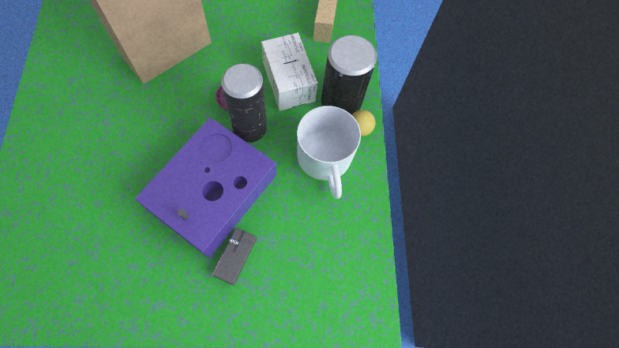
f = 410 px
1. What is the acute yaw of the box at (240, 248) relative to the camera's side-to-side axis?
~67°
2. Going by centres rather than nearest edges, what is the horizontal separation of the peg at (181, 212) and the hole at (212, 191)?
~2.0 inches
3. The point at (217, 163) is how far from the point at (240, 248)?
~4.8 inches
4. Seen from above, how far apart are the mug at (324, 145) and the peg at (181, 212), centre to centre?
~8.8 inches
